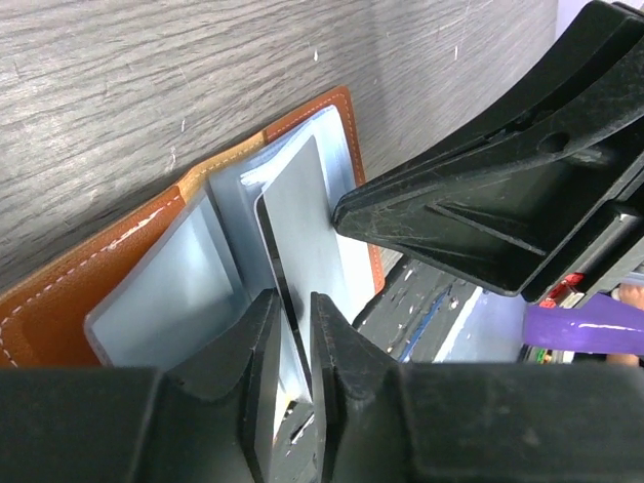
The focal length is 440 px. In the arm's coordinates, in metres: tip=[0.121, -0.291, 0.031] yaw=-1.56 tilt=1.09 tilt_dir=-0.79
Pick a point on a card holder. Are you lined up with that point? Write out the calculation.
Card holder: pixel (28, 325)
Where the gripper would land if lowered straight down: (248, 291)
Gap right in the image ≈ -0.075 m
Gap up in the image ≈ 0.012 m (measured in the arm's xy plane; from this camera angle, the point appears below the landing spot)
Image right, in the arm's axes = (cos(yaw), sin(yaw)) = (cos(-1.56), sin(-1.56)) = (0.011, -1.000)
Image up, in the arm's axes = (-sin(yaw), cos(yaw)) = (1.000, 0.011)
Move = gap right × image right + gap up × image up = -0.075 × (0.011, -1.000) + 0.012 × (1.000, 0.011) = (0.011, 0.075) m
New position = tip + move = (0.121, -0.291) + (0.011, 0.075) = (0.132, -0.216) m
Distance to move = √(0.011² + 0.075²) = 0.076 m
Lined up (within 0.02 m)? 0.076 ≥ 0.02, so no
